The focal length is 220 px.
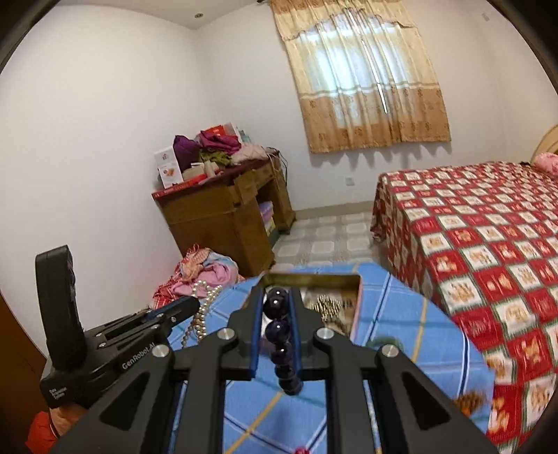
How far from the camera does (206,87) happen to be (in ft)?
6.050

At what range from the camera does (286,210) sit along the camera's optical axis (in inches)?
82.96

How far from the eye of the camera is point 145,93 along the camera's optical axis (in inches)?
44.51

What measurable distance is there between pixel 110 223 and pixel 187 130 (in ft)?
3.585

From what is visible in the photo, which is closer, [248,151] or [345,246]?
[248,151]

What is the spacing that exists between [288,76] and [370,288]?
212.0cm

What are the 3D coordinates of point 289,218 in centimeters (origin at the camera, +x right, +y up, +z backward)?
(18.1, 20.0, -218.8)

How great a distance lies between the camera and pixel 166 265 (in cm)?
135.9

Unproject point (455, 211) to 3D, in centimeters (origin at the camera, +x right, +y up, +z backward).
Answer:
(60.0, 8.8, -50.4)

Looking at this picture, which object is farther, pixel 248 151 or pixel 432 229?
pixel 248 151

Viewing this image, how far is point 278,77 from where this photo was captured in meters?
1.685

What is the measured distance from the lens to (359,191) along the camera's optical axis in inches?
80.42

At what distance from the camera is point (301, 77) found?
1.595 metres

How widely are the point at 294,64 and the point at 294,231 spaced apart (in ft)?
5.583

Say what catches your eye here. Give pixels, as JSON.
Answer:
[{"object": "tin", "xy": [356, 297]}, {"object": "dark purple bead bracelet", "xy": [277, 328]}]

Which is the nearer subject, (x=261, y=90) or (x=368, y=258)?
(x=368, y=258)

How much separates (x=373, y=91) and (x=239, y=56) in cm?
142.0

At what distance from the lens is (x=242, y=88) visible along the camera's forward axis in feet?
5.990
